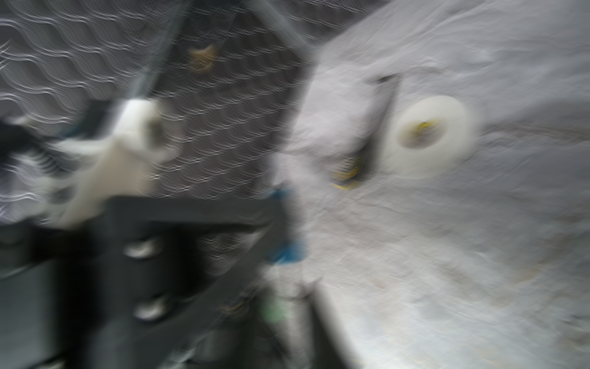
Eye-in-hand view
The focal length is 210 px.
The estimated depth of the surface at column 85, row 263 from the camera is 8 cm.
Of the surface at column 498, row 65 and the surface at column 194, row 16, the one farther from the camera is the surface at column 194, row 16.
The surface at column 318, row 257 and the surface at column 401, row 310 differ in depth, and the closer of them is the surface at column 401, row 310.
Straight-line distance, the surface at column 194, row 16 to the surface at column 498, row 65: 65 cm.
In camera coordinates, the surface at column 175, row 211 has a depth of 9 cm.
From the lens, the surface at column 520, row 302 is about 18 cm away.
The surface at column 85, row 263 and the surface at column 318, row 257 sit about 35 cm from each other.
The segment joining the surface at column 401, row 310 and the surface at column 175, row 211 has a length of 28 cm.
